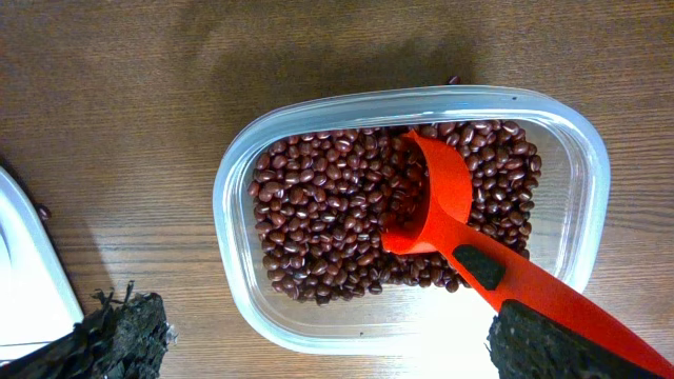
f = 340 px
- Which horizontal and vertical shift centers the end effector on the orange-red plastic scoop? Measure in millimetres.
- 40 mm to the right; 1 mm up.
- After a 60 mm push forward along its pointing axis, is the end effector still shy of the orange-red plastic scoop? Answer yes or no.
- No.
